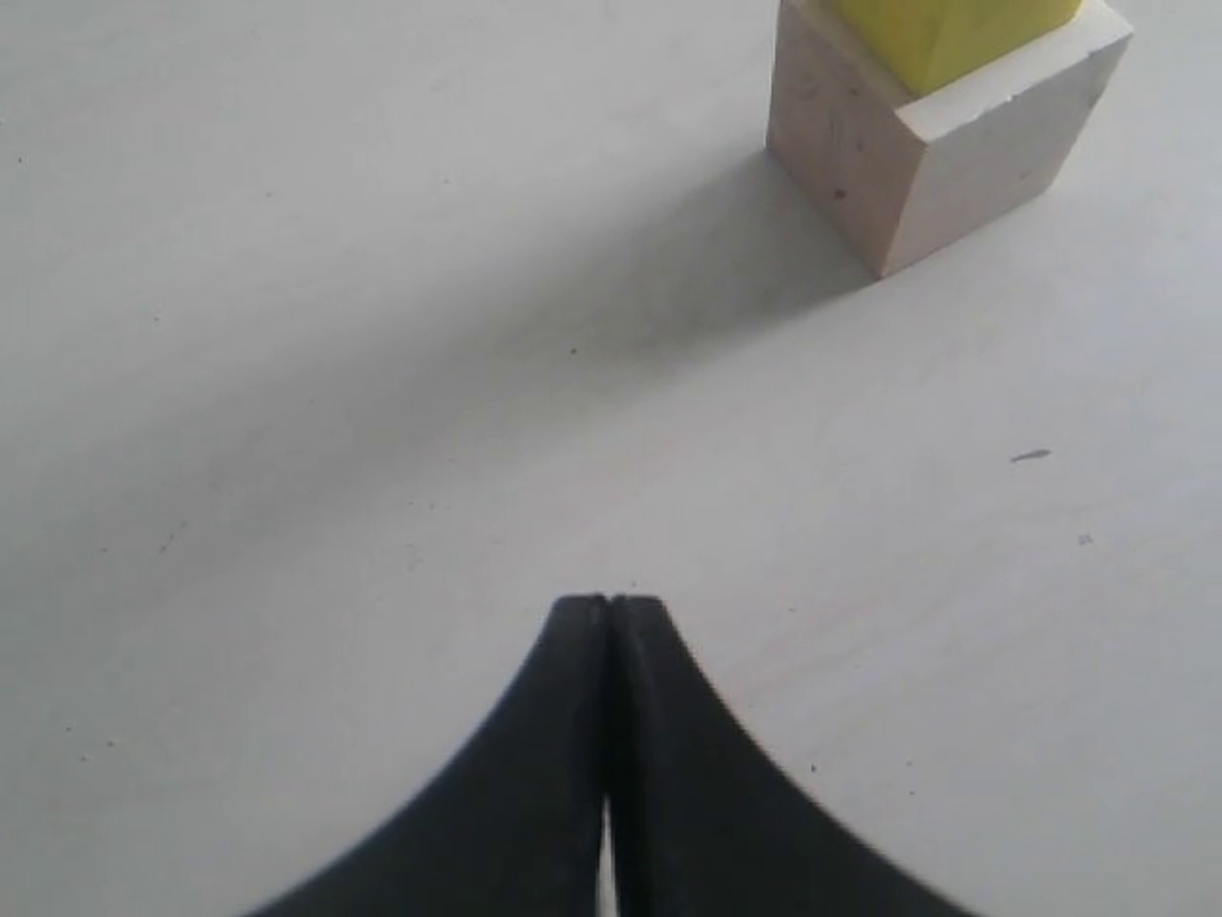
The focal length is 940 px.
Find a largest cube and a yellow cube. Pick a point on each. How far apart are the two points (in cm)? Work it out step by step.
Largest cube: pixel (934, 136), depth ≈ 28.8 cm
Yellow cube: pixel (955, 29), depth ≈ 27.3 cm
Offset across the image ≈ 2.6 cm
Depth offset = 28.8 - 27.3 = 1.5 cm
Distance = √(offset across the image² + depth offset²) = √(2.6² + 1.5²) = 3.0 cm
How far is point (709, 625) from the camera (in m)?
0.315
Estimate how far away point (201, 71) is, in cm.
43.7
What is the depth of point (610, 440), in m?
0.344
